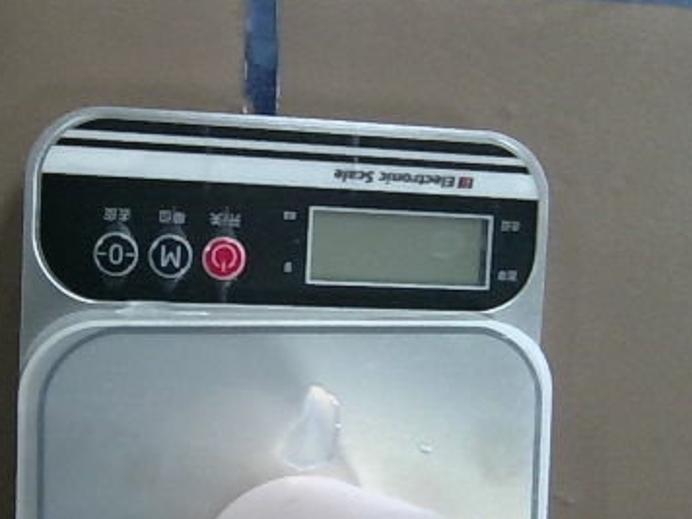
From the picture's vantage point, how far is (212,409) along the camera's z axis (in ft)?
0.757

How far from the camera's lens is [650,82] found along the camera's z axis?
1.004ft

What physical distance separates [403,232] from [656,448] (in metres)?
0.121

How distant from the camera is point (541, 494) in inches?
10.19

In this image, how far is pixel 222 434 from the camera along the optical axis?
232 mm

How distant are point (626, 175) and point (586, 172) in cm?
1.5

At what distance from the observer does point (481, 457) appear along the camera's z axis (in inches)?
10.00

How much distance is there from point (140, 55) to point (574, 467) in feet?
0.614

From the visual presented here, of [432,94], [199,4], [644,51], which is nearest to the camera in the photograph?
[199,4]

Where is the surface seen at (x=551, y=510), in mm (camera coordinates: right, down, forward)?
(65, 81, 297)

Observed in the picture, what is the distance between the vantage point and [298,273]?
25.1 centimetres

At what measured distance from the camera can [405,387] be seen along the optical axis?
24.7cm

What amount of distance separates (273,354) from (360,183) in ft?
0.181

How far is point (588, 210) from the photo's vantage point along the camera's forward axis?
0.300m

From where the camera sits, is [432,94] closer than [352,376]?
No

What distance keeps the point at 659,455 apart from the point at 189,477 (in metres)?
0.164

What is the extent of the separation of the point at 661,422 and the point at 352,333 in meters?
0.127

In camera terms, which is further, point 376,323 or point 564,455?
point 564,455

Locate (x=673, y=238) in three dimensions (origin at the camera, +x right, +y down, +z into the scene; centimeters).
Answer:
(10.6, -0.7, 31.0)

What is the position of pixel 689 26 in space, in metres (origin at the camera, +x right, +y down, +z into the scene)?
(0.109, -0.075, 0.310)

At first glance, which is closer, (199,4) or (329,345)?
(329,345)

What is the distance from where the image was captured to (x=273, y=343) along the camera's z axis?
0.773 feet

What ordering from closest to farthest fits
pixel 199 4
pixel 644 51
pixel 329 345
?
pixel 329 345 → pixel 199 4 → pixel 644 51
